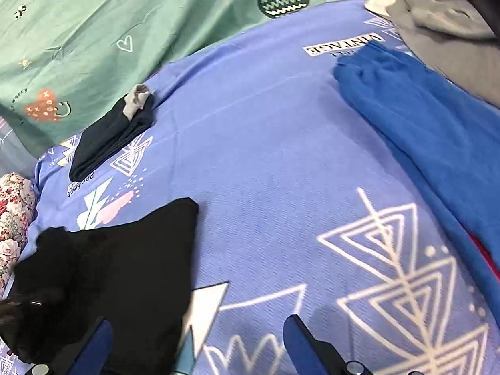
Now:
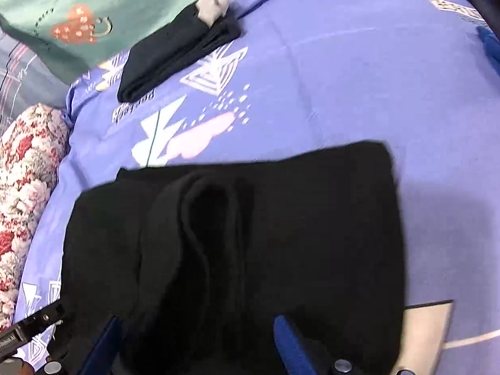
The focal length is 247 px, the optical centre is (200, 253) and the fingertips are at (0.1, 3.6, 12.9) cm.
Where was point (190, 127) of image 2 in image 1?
[110, 202]
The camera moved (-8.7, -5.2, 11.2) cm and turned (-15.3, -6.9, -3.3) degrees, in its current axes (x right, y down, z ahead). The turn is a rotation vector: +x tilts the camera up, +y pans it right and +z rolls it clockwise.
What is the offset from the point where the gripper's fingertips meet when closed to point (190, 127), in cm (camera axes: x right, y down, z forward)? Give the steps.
Same point in image 1: (110, 202)
Lens distortion: too large to triangulate
Depth by eye: about 26.2 cm
Right of the camera: about -1.2 cm
Down from the camera: about -14.8 cm
From the fingertips = (right, down, depth) - fingertips = (-1.2, -14.8, 26.2) - (0.1, 3.6, 12.9) = (-1.3, -18.4, 13.3) cm
If I closed now, would that point be between the fingertips? no
